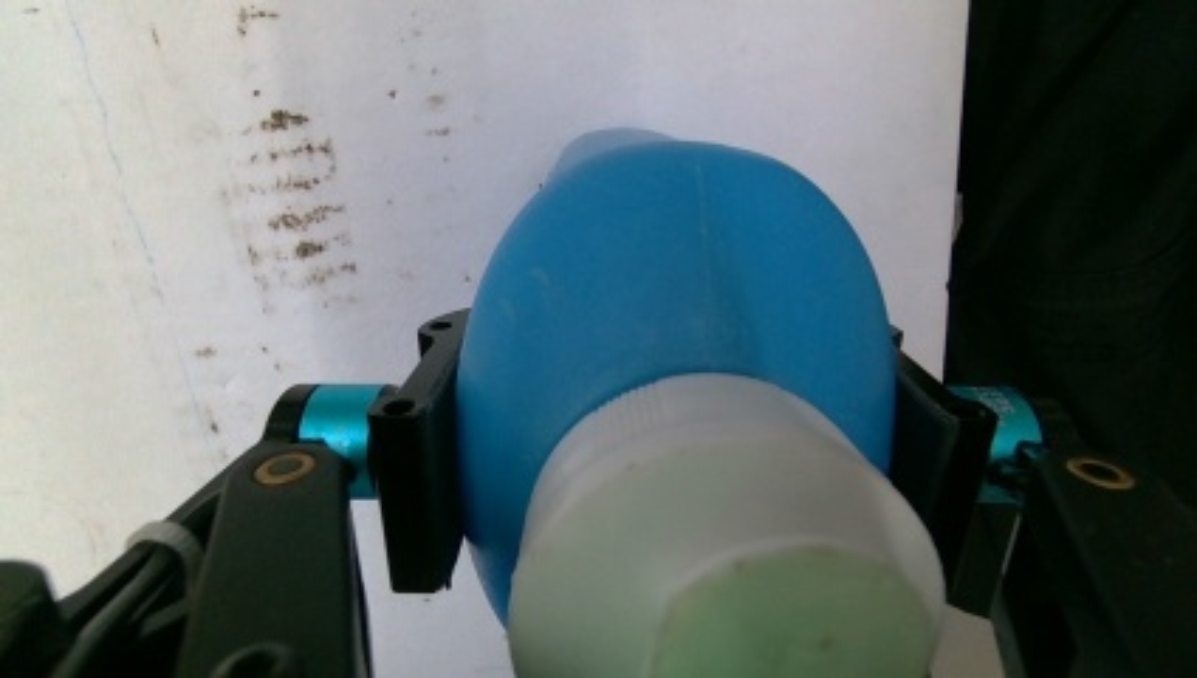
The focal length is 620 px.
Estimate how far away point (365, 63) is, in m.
0.210
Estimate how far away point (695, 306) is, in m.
0.076
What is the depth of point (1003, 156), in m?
0.258
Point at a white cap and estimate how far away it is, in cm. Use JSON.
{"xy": [729, 557], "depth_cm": 4.9}
